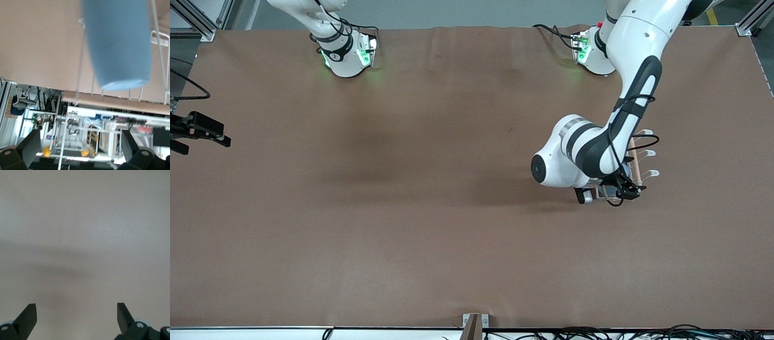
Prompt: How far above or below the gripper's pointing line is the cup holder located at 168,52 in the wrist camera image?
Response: 127 mm up

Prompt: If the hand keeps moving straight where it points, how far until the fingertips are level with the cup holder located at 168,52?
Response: 175 mm

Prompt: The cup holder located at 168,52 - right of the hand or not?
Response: Yes

